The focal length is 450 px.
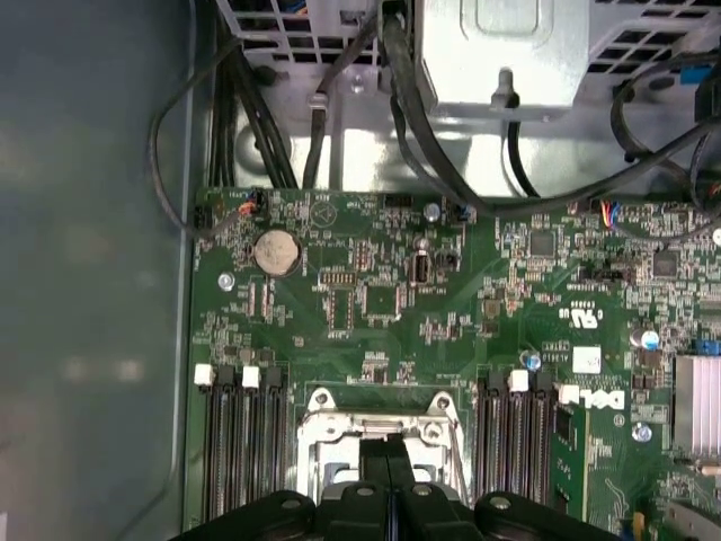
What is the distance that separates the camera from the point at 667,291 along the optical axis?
20.7 centimetres

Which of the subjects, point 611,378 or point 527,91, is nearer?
point 527,91

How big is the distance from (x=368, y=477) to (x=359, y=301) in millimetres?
95

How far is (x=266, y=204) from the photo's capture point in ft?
0.683

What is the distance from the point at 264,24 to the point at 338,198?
0.259 feet

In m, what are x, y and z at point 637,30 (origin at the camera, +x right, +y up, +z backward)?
(0.113, 0.099, -0.179)

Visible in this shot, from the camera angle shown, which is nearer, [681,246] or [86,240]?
[86,240]

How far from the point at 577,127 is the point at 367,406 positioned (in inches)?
6.75

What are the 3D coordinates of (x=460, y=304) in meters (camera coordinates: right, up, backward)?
(0.047, -0.014, -0.207)

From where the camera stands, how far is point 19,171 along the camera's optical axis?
0.099 metres

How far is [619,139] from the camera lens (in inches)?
7.76

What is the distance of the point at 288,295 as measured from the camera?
208 mm

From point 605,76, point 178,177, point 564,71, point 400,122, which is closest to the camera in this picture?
point 564,71

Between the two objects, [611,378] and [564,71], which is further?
[611,378]

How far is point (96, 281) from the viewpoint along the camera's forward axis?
0.439ft

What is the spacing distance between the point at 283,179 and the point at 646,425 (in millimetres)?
206

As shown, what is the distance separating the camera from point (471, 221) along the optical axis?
0.208 meters

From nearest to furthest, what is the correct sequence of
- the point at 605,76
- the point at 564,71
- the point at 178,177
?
the point at 564,71 < the point at 178,177 < the point at 605,76

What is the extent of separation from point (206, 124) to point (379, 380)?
151mm

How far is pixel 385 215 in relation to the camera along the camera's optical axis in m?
0.209

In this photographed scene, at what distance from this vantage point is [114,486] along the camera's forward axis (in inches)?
5.93

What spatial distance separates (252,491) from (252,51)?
0.662ft

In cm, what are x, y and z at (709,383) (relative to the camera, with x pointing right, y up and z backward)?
(15.5, -4.8, -19.5)
